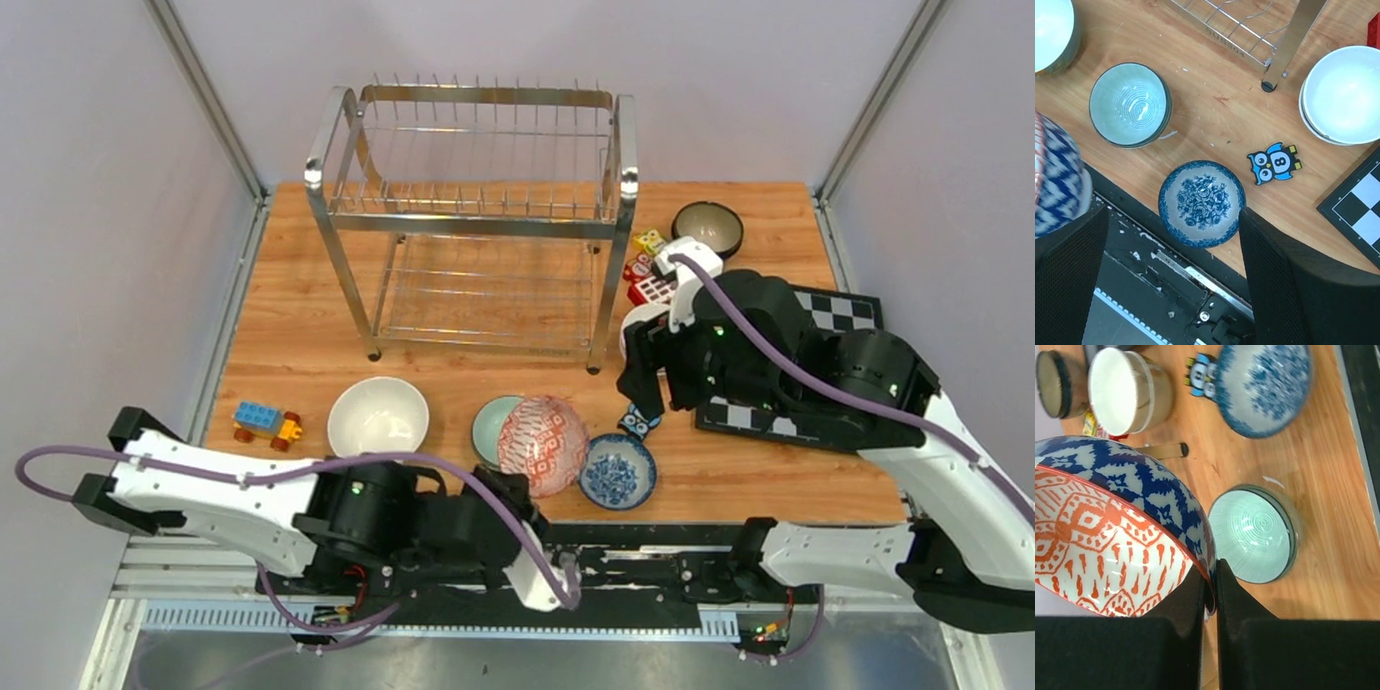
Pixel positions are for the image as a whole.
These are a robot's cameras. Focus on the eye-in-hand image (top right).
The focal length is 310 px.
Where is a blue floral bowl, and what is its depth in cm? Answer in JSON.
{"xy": [1201, 203], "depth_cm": 46.5}
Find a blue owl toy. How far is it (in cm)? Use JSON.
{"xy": [1274, 162], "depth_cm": 44.5}
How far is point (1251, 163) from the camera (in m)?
0.454
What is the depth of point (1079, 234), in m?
0.108
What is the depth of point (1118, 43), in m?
0.500
